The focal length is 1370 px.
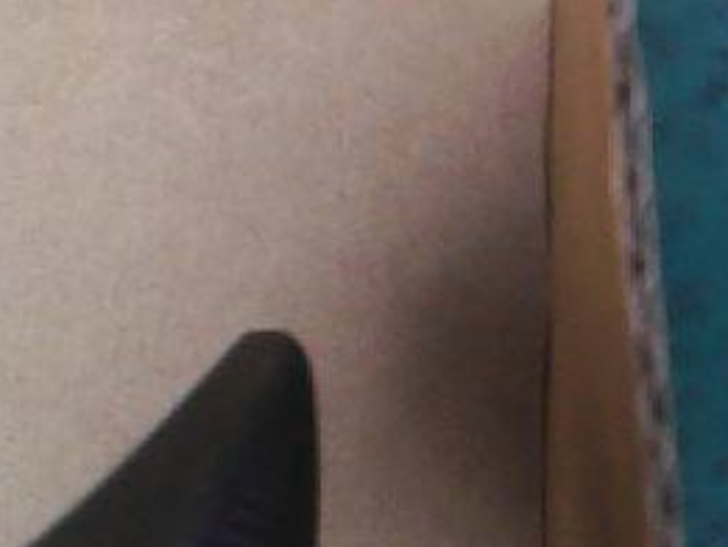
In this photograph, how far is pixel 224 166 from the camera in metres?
0.171

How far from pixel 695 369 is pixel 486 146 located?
0.035 metres

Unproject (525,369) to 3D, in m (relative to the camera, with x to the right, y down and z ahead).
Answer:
(0.019, 0.011, 0.164)

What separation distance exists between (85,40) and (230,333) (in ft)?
0.133

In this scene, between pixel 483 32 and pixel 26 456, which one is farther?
pixel 26 456

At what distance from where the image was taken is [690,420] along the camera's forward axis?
161 millimetres

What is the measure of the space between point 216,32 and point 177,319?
0.036m

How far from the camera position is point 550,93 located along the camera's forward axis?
0.514 feet

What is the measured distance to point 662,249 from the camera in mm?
158

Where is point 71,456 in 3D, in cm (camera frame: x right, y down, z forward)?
(-3.6, 2.2, 18.4)

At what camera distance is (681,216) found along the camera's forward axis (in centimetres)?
15.6

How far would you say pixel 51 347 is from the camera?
182 millimetres

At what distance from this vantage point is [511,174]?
15.9 centimetres

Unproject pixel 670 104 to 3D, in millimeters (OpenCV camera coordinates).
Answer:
(35, -19, 154)

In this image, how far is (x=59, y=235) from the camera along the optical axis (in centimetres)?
17.9

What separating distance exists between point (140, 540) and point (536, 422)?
0.082 meters

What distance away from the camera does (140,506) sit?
94mm

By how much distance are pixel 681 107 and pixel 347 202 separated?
4.1 cm
